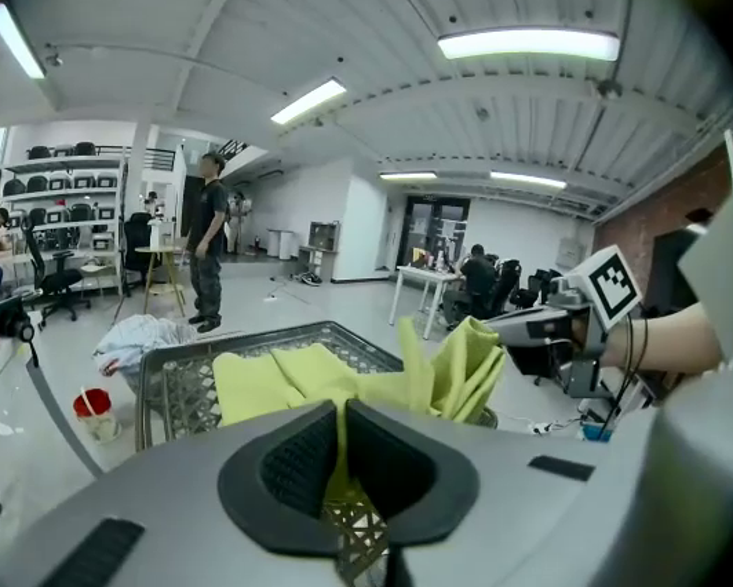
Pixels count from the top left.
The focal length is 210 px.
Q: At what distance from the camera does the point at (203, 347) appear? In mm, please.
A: 419mm.
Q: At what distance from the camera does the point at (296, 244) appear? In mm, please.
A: 4930mm.
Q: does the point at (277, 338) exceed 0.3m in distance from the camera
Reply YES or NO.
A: YES.
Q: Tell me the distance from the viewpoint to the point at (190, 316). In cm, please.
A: 171.4cm.
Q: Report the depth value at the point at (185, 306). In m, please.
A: 1.883m.
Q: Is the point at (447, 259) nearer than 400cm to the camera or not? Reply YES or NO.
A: YES.
